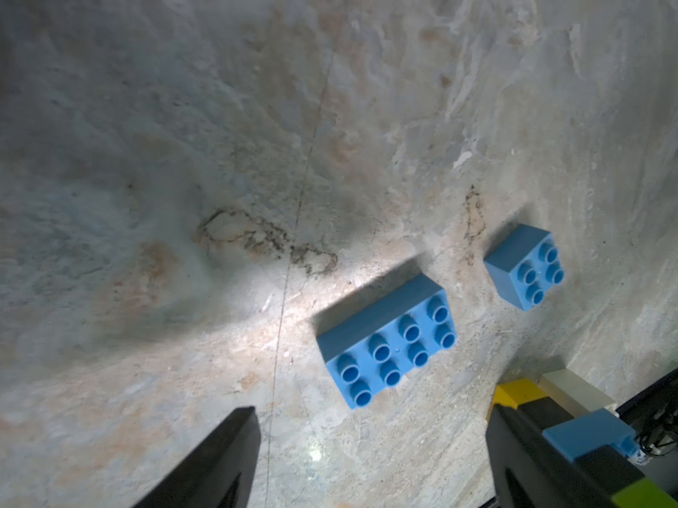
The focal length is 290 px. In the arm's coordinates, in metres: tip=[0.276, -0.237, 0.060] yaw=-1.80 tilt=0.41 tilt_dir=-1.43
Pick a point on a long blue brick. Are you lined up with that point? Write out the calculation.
Long blue brick: at (387, 341)
Spot straight below the gripper: (343, 357)
Gap right in the image ≈ 0.021 m
Gap up in the image ≈ 0.003 m
Image right, in the arm's axes = (cos(yaw), sin(yaw)) = (cos(-1.80), sin(-1.80)) = (-0.227, -0.974)
Image up, in the arm's axes = (-sin(yaw), cos(yaw)) = (0.974, -0.227)
Move = gap right × image right + gap up × image up = 0.021 × (-0.227, -0.974) + 0.003 × (0.974, -0.227) = (-0.002, -0.021) m
New position = tip + move = (0.276, -0.237) + (-0.002, -0.021) = (0.274, -0.258) m
Distance to move = √((-0.002)² + (-0.021)²) = 0.021 m
Lined up (within 0.02 m)? 0.021 ≥ 0.02, so no
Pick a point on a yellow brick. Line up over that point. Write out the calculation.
Yellow brick: at (516, 391)
Spot straight below the gripper: (343, 357)
Gap right in the image ≈ 0.128 m
Gap up in the image ≈ -0.071 m
Image right, in the arm's axes = (cos(yaw), sin(yaw)) = (cos(-1.80), sin(-1.80)) = (-0.227, -0.974)
Image up, in the arm's axes = (-sin(yaw), cos(yaw)) = (0.974, -0.227)
Move = gap right × image right + gap up × image up = 0.128 × (-0.227, -0.974) + (-0.071) × (0.974, -0.227) = (-0.098, -0.109) m
New position = tip + move = (0.276, -0.237) + (-0.098, -0.109) = (0.178, -0.346) m
Distance to move = √((-0.098)² + (-0.109)²) = 0.147 m
Lined up to begin with (within 0.02 m)? 0.147 ≥ 0.02, so no
